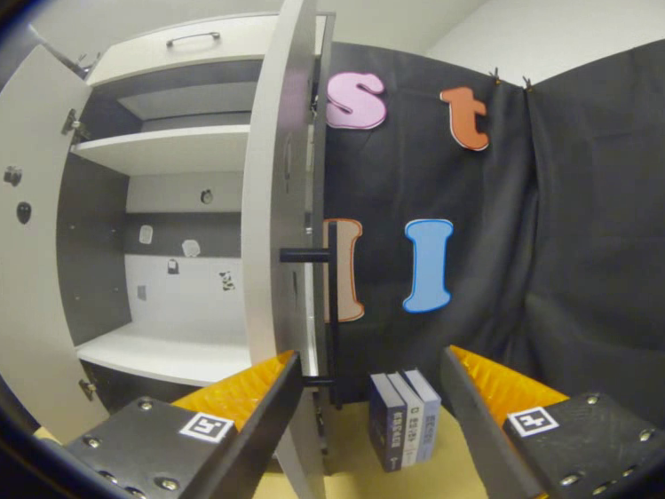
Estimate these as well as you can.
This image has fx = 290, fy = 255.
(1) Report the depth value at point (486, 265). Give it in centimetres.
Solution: 72.8 cm
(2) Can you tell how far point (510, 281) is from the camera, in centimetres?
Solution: 73.1 cm
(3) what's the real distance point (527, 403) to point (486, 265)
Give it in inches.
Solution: 29.5 in
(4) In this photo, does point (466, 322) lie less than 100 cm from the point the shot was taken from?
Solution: yes
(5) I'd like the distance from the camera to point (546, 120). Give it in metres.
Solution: 0.637 m
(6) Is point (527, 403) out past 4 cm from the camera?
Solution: yes
